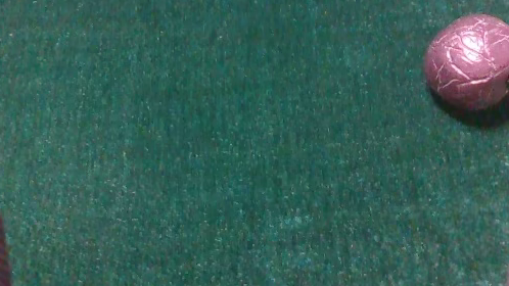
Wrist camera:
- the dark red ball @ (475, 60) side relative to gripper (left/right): right
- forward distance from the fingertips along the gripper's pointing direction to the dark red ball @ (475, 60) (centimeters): 25.4
